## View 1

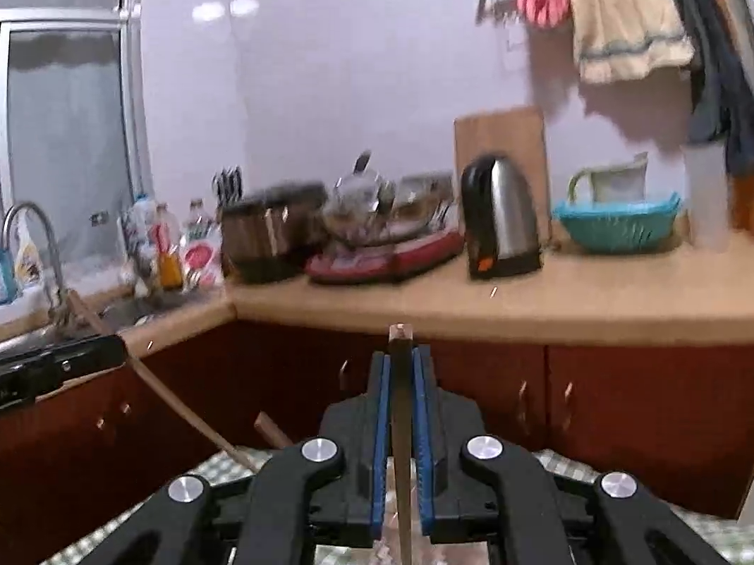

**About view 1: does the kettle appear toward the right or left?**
right

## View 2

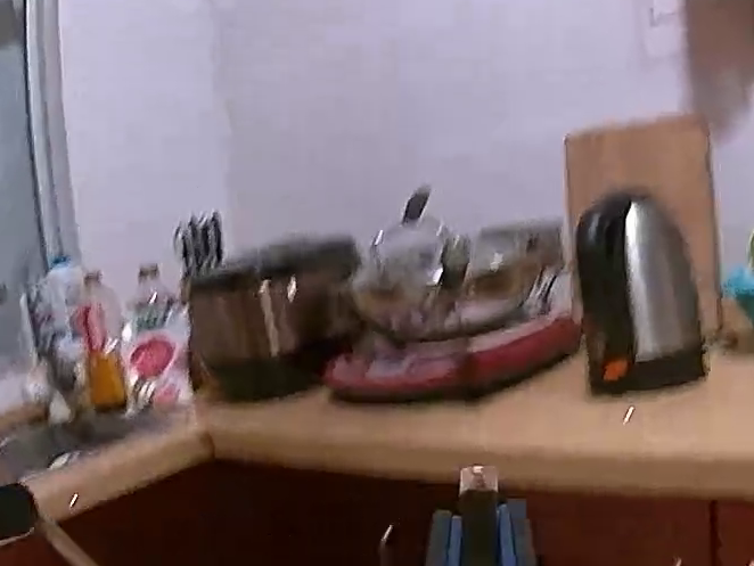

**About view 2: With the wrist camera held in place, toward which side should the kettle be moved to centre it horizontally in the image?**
left

